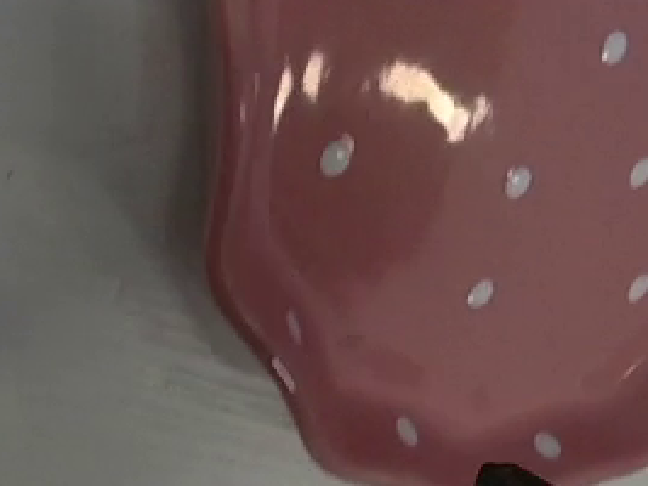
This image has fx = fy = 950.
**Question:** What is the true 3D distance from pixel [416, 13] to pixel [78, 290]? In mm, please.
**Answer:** That's roughly 75 mm.

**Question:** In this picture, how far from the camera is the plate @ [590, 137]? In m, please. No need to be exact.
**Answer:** The plate @ [590, 137] sits about 0.20 m away.

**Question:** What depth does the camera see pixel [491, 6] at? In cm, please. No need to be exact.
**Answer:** 18 cm.

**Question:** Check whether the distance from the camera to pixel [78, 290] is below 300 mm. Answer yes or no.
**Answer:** Yes

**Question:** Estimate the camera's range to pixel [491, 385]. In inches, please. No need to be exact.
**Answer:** 9 in from the camera.

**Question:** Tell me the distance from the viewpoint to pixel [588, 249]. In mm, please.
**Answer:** Its depth is about 213 mm.

